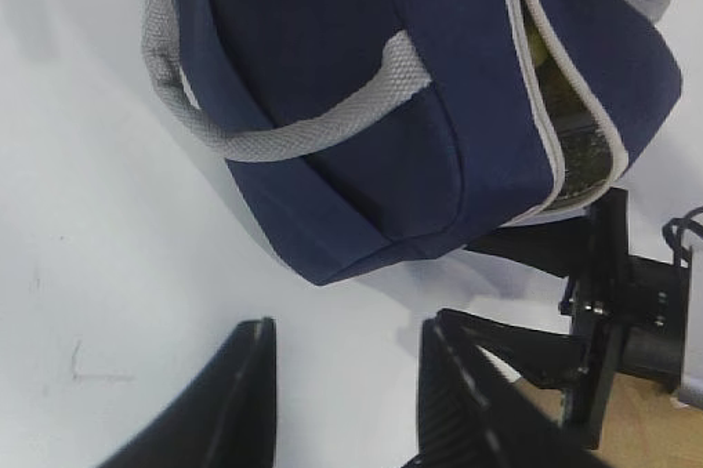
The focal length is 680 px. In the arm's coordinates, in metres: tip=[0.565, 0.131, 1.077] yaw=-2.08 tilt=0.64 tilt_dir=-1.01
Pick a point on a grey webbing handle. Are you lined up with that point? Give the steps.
Grey webbing handle: at (402, 75)
Spot straight below the gripper: (170, 339)
Error right in the image ≈ 0.046 m
Error up in the image ≈ 0.091 m
Image right, in the arm's axes = (cos(yaw), sin(yaw)) = (cos(-2.08), sin(-2.08)) = (-0.487, -0.873)
Image up, in the arm's axes = (-sin(yaw), cos(yaw)) = (0.873, -0.487)
Move = error right * image right + error up * image up = 0.046 * (-0.487, -0.873) + 0.091 * (0.873, -0.487) = (0.057, -0.084) m
Goal = tip + move = (0.565, 0.131) + (0.057, -0.084) = (0.622, 0.047) m
Distance to move = sqrt(0.057^2 + (-0.084)^2) = 0.102 m
Lined up (within 0.02 m)? 0.102 >= 0.02, so no
